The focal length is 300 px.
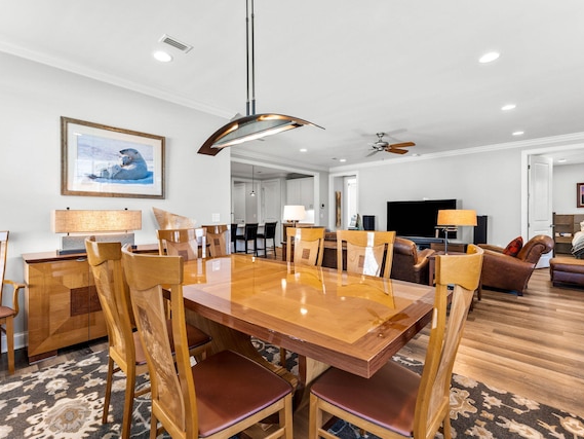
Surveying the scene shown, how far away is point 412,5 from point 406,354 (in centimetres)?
262

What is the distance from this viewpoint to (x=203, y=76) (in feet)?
10.0

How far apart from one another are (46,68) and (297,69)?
230 centimetres

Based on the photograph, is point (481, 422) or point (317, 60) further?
point (317, 60)

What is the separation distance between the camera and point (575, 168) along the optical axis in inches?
314

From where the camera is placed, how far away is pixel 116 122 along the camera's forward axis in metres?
3.10

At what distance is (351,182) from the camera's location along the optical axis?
31.9 ft

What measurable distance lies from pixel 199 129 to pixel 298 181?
6.11m

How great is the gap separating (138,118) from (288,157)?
4.32 m

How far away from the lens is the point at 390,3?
2.05 m

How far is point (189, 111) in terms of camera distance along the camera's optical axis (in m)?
3.71

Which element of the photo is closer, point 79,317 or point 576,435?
point 576,435

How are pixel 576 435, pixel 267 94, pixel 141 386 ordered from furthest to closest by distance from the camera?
1. pixel 267 94
2. pixel 141 386
3. pixel 576 435

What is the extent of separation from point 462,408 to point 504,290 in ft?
10.9

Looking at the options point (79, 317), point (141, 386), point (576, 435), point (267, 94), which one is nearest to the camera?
point (576, 435)

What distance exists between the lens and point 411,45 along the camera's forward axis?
2.57 m

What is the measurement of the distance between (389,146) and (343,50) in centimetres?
287

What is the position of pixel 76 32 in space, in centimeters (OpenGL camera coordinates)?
(-169, 146, -231)

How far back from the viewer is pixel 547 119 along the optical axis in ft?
15.0

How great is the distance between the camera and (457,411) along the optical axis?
5.85ft

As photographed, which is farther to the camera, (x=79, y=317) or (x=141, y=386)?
(x=79, y=317)

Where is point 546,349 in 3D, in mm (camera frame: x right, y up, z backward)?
(2155, -1096, -2593)

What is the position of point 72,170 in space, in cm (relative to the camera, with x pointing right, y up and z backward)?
(-209, 47, -281)
